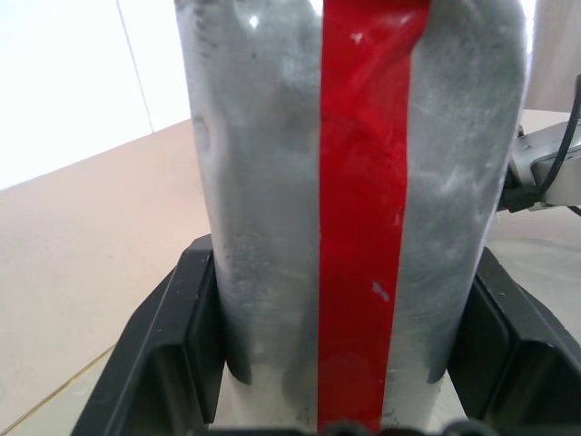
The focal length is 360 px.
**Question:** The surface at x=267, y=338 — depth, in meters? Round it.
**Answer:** 0.06 m.

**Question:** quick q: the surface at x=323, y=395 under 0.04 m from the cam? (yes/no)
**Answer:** No.

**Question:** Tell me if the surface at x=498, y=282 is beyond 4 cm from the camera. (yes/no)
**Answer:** Yes.

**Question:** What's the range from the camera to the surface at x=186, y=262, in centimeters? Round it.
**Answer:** Maybe 7 cm.

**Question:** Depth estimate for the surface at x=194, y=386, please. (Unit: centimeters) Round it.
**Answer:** 6 cm, roughly.

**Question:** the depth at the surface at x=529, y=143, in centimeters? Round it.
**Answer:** It's about 25 cm away.

